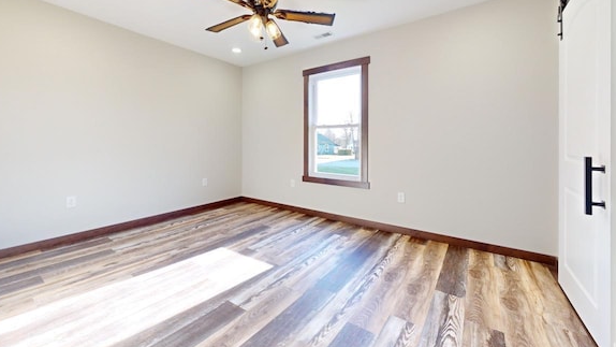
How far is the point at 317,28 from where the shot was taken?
10.4ft

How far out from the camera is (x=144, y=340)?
1.53 m

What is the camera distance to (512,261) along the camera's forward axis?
248 centimetres

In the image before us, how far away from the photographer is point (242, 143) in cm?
498

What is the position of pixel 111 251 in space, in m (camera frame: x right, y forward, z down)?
(-2.09, 2.77, 0.83)

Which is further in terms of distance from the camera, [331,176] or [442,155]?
[331,176]

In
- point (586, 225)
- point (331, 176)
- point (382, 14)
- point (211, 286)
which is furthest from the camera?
point (331, 176)

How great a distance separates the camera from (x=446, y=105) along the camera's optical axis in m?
2.85

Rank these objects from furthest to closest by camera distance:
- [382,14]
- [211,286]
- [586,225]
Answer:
1. [382,14]
2. [211,286]
3. [586,225]

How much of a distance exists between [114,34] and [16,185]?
2.02 metres

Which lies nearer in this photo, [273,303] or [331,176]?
[273,303]

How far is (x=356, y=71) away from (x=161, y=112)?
2906 mm

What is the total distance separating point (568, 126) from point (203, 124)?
175 inches

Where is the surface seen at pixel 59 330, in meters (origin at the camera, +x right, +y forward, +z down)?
(-1.51, 1.61, 0.95)

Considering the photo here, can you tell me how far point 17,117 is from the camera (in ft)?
8.56

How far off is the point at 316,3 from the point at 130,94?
2.68 meters

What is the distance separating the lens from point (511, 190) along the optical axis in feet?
8.40

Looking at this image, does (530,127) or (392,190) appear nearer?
(530,127)

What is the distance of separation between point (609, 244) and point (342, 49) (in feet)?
10.9

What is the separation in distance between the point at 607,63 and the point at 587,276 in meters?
1.22

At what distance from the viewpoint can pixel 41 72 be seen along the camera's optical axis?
2711mm

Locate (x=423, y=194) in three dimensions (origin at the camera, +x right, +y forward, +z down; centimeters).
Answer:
(140, 309, 25)

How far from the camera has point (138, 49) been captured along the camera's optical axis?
344cm
